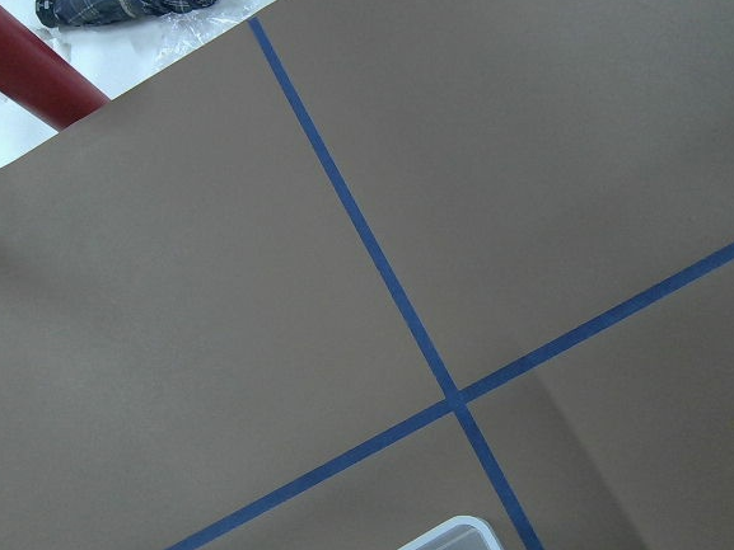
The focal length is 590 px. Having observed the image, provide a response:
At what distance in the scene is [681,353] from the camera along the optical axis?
0.39 m

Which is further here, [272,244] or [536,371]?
[272,244]

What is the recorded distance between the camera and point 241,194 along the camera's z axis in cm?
50.4

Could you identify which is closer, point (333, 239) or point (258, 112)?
point (333, 239)

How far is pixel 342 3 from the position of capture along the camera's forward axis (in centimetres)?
53.3

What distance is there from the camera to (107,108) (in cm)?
56.5

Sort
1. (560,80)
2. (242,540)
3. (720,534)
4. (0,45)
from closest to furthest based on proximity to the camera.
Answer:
(720,534)
(242,540)
(560,80)
(0,45)

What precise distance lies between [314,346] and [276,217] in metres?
0.11

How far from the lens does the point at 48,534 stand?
0.46m

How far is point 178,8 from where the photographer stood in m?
0.68

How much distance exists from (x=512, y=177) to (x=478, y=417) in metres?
0.18

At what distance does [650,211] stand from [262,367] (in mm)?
308

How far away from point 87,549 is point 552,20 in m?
0.55

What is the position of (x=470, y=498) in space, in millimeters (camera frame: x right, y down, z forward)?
(69, 150, 396)

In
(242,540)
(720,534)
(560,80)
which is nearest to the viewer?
(720,534)

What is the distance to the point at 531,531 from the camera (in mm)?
382

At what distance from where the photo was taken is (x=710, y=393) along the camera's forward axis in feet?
1.24

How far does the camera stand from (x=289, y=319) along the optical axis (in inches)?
18.22

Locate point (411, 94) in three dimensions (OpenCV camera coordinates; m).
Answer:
(0.037, -0.150, 0.490)

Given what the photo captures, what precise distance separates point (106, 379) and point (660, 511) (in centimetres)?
41.9

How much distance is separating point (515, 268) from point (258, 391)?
0.21 meters

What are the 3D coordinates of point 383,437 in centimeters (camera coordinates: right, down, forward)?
(1.2, 11.6, 42.1)

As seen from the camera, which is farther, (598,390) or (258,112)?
(258,112)
